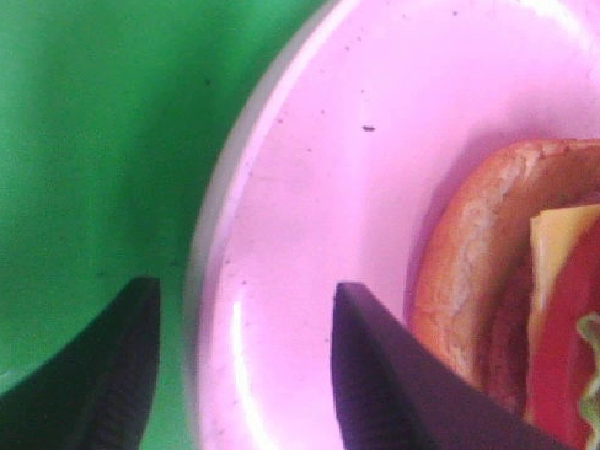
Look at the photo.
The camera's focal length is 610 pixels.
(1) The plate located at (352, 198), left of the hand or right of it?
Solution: right
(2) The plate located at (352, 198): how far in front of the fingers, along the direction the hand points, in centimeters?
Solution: 4.3 cm
